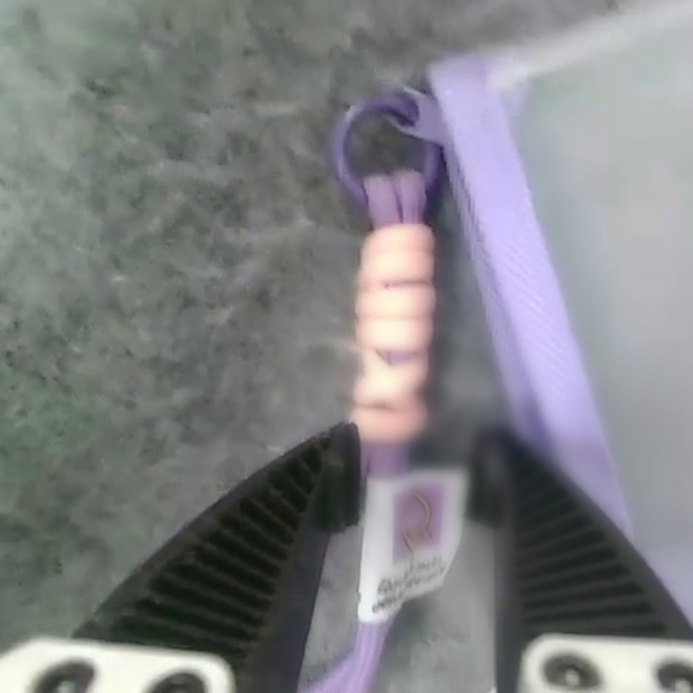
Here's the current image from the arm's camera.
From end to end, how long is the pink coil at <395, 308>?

About 4.2 cm.

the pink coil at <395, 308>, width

About 1.5 cm.

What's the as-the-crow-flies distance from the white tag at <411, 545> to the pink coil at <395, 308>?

About 5.1 cm.

